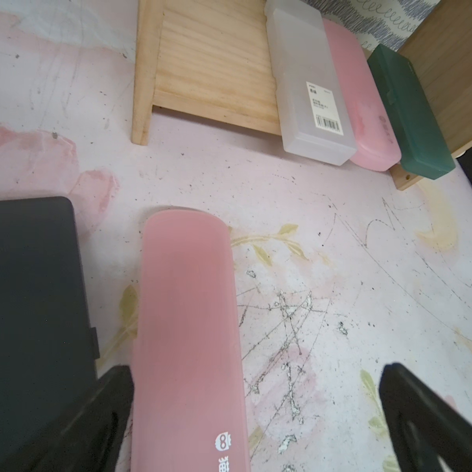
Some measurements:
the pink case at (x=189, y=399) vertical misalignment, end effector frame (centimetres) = 8.8 down
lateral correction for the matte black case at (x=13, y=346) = left
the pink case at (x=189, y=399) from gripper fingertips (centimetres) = 11.0
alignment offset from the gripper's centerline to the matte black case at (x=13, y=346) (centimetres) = 13.5 left; 3.3 down
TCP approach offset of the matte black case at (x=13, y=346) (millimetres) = 41
